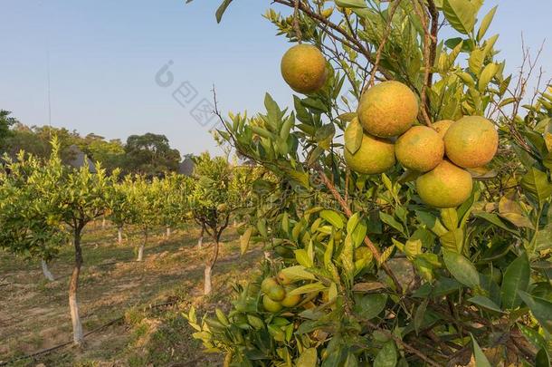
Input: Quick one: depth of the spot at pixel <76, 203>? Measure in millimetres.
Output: 4137 millimetres
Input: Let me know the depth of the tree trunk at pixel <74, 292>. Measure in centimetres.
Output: 387.0 centimetres
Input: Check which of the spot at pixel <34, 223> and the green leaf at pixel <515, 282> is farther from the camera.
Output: the spot at pixel <34, 223>
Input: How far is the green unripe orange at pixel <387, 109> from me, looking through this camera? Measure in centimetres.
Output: 55.2 centimetres
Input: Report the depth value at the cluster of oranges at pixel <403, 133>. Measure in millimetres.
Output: 583 millimetres
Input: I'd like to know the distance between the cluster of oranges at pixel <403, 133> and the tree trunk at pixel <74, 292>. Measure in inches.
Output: 152.2 inches
